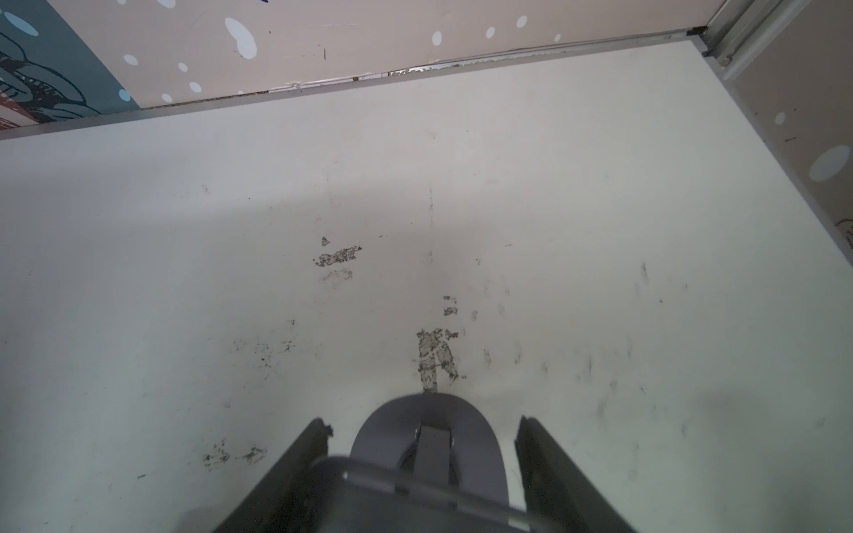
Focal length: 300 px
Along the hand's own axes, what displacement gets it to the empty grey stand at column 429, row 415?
right 0.2 cm, then down 5.6 cm, then forward 5.1 cm
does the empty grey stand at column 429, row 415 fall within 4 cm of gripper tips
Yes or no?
no
